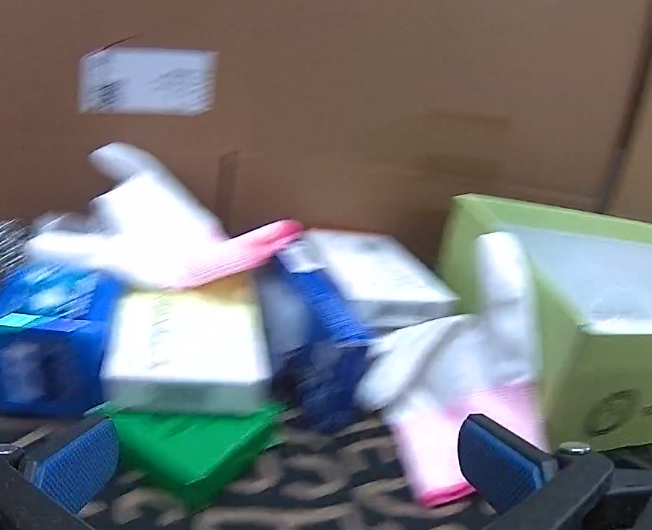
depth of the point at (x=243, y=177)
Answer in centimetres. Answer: 37.2 cm
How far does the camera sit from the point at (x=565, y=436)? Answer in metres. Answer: 0.264 m
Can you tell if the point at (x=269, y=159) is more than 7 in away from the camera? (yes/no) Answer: yes
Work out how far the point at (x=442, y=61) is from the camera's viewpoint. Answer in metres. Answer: 0.366 m
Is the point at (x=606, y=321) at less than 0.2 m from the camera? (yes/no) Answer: no
